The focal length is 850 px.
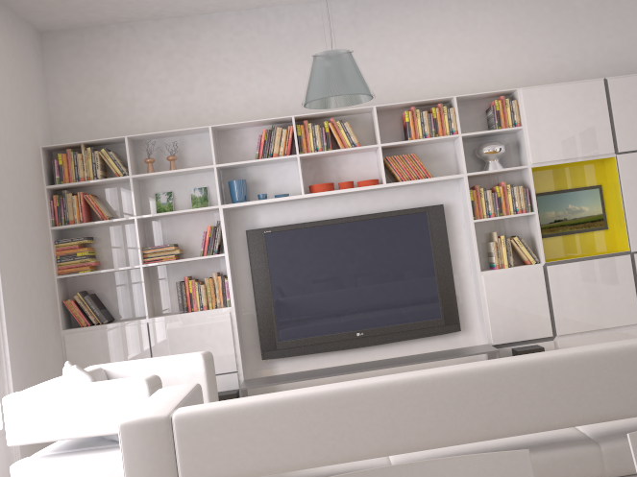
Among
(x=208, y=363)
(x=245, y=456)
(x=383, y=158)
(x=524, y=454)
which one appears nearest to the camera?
(x=524, y=454)

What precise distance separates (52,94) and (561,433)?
5473 mm

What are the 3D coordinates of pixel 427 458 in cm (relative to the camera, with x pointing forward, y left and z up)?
(320, -41, -82)

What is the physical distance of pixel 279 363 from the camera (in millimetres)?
7142

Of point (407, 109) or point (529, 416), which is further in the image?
point (407, 109)

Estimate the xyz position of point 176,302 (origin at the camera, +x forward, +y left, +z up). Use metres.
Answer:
(7.15, 1.16, -0.53)

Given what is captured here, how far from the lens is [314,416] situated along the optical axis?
9.96 ft

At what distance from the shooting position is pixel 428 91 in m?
7.28

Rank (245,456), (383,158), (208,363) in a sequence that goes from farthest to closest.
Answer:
(383,158), (208,363), (245,456)

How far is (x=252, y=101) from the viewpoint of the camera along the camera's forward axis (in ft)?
23.9

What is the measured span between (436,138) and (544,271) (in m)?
1.40

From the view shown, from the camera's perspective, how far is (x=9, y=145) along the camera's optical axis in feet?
20.3

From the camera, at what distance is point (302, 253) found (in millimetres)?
7080

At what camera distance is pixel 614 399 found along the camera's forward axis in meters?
3.04

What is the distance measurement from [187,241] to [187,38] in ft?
5.67

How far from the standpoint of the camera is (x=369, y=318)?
7070mm

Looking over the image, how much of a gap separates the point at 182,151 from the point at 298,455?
4531 millimetres

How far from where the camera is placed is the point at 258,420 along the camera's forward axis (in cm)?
304

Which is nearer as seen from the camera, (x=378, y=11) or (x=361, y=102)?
(x=361, y=102)

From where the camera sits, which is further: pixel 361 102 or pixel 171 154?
pixel 171 154

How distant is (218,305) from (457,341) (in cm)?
200

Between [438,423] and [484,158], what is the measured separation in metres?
4.29

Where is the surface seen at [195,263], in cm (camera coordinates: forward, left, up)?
(716, 101, -20)
